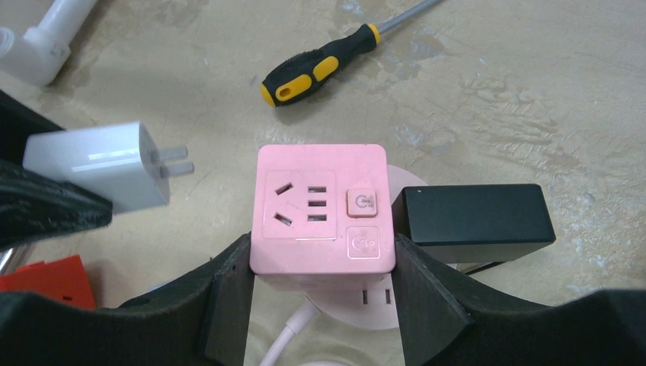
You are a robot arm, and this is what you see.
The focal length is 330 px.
Okay, the yellow-and-black screwdriver versus the black adapter: which one's closer to the camera? Tell me briefly.
Answer:
I'd say the black adapter.
teleop here, will the pink socket cube fit between the pads at 10 cm open? (Y/N)
Answer:
Y.
Find the distance between the plug near column 108, row 159 and the camera. (Unit: cm) Tell me briefly.
Answer:
Roughly 13.1 cm.
